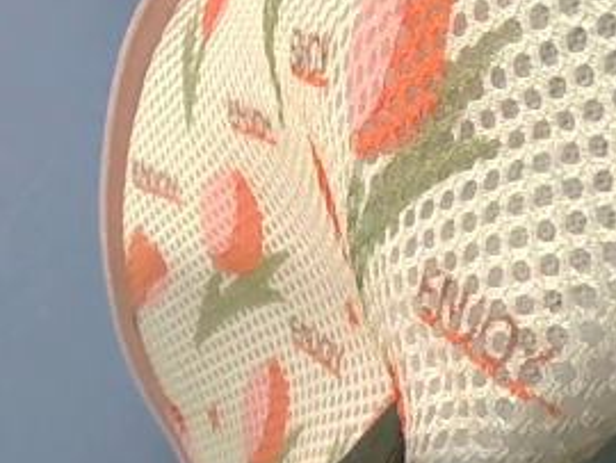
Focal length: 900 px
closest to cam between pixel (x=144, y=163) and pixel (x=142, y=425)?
That would be pixel (x=144, y=163).
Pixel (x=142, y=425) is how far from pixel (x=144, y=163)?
My estimate is 46.1 cm.
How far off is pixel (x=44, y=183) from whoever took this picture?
61.7 cm from the camera.
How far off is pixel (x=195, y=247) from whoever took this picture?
About 21.9 cm from the camera.
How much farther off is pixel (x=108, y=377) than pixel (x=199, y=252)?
That's about 42.6 cm.
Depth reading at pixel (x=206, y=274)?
Estimated at 21.7 cm.
